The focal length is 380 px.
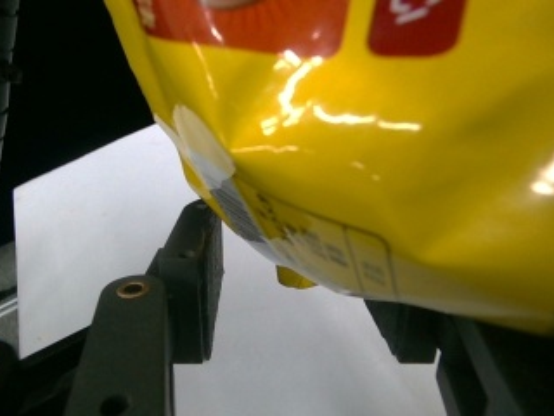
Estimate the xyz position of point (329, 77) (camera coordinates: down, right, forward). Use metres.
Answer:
(-0.016, 0.007, 0.047)

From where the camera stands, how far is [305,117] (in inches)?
1.88

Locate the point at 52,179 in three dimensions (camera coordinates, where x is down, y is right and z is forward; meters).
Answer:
(-0.025, -0.197, 0.319)

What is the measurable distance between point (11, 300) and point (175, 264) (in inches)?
50.39

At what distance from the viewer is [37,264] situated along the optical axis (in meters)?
0.26

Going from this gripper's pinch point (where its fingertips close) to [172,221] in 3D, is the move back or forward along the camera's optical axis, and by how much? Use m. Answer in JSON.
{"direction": "forward", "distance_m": 0.146}

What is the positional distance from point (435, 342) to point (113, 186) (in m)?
0.28

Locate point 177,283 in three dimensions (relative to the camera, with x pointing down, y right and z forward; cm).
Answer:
(1.5, -2.0, 7.5)

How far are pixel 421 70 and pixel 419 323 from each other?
0.182ft

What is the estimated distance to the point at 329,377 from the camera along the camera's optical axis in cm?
17.3

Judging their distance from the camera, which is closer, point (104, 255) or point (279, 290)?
point (279, 290)

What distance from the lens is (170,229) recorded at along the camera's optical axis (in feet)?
0.84

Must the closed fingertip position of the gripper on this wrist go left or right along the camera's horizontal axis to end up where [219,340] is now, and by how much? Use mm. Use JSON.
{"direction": "left", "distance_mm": 34}

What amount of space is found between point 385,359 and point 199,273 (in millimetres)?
130

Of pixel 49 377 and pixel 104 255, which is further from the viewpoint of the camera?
pixel 104 255

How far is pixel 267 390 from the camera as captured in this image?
17.3 cm

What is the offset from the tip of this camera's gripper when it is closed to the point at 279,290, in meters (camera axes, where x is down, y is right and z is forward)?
(0.037, -0.002, 0.096)

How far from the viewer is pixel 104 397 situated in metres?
0.05

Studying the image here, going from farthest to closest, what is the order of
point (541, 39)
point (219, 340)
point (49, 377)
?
point (219, 340) → point (49, 377) → point (541, 39)

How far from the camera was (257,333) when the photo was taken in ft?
0.64

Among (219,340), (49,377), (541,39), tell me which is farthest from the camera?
(219,340)

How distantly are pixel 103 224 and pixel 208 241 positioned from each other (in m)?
0.22

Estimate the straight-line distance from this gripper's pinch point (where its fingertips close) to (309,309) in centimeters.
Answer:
9.7

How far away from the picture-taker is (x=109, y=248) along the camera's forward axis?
0.25 metres

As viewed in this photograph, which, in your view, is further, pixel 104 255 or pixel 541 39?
pixel 104 255

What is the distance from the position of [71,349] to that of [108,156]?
0.967ft

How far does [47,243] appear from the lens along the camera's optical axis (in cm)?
26.7
